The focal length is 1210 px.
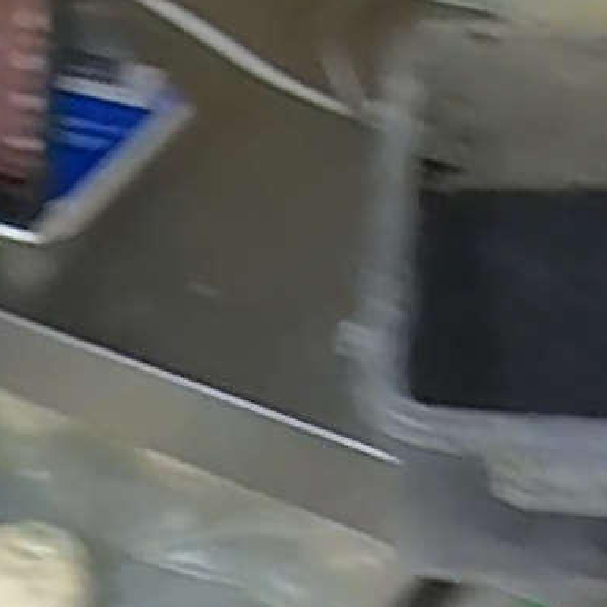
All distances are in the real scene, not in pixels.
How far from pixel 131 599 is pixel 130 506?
5.2cm

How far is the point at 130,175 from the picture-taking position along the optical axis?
47.9 cm

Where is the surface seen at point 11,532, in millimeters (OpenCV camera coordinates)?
(-159, 125, 651)

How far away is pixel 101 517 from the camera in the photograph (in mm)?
685

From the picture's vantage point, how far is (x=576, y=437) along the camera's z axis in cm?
27.0

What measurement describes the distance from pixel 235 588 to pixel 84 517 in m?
0.118

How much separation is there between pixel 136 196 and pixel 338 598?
0.779 ft

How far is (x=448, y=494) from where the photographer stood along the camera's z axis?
0.315m

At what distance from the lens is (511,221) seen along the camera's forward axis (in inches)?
17.23

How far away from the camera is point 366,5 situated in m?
0.561

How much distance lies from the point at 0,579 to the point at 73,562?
4.2cm

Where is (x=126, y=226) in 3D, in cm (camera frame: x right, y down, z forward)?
(-6.7, -2.9, 46.1)

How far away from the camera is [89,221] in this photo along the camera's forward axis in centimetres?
45.5

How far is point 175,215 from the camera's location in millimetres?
460

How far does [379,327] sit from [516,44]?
0.180 m

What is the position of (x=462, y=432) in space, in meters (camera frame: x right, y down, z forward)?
(0.036, 0.030, 0.274)

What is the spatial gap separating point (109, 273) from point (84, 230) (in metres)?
0.023

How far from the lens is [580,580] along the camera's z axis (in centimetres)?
31.4
